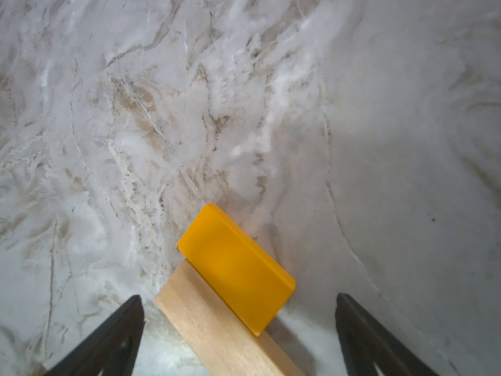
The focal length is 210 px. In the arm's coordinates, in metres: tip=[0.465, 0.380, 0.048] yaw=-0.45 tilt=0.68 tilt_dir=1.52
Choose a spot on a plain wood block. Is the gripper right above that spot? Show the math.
Plain wood block: at (220, 324)
Going straight down, the gripper lands at: (246, 301)
Error right in the image ≈ -0.013 m
Error up in the image ≈ -0.012 m
Image right, in the arm's axes = (cos(yaw), sin(yaw)) = (cos(-0.45), sin(-0.45)) = (0.900, -0.435)
Image up, in the arm's axes = (-sin(yaw), cos(yaw)) = (0.435, 0.900)
Move = error right × image right + error up × image up = -0.013 × (0.900, -0.435) + (-0.012) × (0.435, 0.900) = (-0.017, -0.005) m
New position = tip + move = (0.465, 0.380) + (-0.017, -0.005) = (0.448, 0.375) m
Length of the move = √((-0.017)² + (-0.005)²) = 0.018 m
Lined up (within 0.02 m)? 0.018 < 0.02, so yes
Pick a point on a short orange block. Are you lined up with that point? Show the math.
Short orange block: at (234, 269)
Going straight down, the gripper lands at: (246, 301)
Error right in the image ≈ -0.007 m
Error up in the image ≈ 0.014 m
Image right, in the arm's axes = (cos(yaw), sin(yaw)) = (cos(-0.45), sin(-0.45)) = (0.900, -0.435)
Image up, in the arm's axes = (-sin(yaw), cos(yaw)) = (0.435, 0.900)
Move = error right × image right + error up × image up = -0.007 × (0.900, -0.435) + 0.014 × (0.435, 0.900) = (0.000, 0.016) m
New position = tip + move = (0.465, 0.380) + (0.000, 0.016) = (0.465, 0.396) m
Length of the move = √(0.000² + 0.016²) = 0.016 m
Lined up (within 0.02 m)? 0.016 < 0.02, so yes
